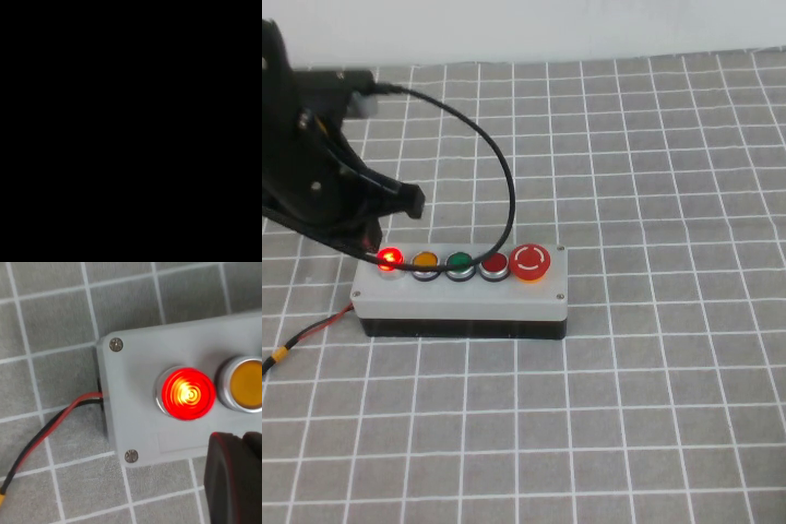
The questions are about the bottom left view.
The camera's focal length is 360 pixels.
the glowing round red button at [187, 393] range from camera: 17cm
